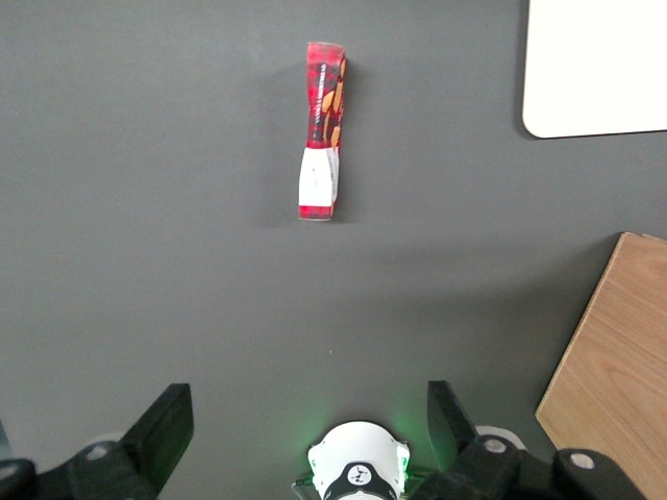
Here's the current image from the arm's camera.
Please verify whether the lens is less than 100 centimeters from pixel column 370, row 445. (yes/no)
Yes
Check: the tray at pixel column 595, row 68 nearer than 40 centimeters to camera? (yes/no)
No
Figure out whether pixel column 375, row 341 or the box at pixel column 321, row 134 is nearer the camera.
The box at pixel column 321, row 134
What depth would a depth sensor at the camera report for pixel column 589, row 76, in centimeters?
55.9 centimeters
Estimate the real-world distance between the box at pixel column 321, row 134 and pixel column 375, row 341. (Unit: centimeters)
35.8 centimeters
